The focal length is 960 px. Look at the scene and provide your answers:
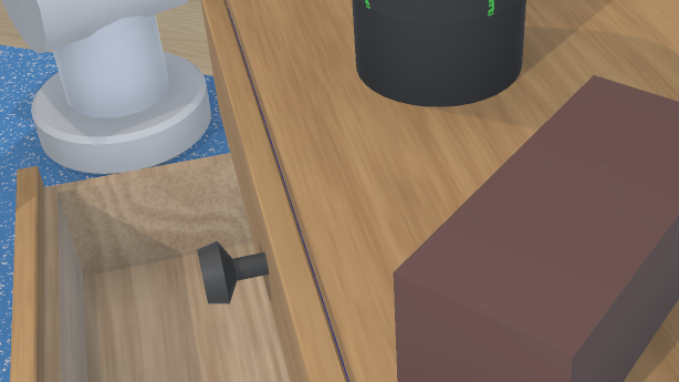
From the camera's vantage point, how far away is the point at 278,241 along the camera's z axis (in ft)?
1.21

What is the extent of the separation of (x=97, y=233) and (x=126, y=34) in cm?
16.6

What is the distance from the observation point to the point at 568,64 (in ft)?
1.42

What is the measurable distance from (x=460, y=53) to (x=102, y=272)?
331mm

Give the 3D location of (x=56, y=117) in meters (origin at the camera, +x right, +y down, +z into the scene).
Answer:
(-0.215, -0.055, 0.747)

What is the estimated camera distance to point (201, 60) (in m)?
2.21

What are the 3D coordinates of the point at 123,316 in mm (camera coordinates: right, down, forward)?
(-133, 77, 600)

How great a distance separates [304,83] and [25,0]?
1.043 ft

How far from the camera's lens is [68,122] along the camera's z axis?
0.74 meters

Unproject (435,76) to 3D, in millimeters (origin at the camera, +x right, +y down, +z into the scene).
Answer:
(40, -48, 402)

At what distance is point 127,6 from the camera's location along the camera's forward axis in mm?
689

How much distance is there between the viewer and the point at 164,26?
2351 mm

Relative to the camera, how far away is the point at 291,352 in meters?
0.38

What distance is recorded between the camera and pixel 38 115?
0.75m

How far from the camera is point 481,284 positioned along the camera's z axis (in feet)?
0.83
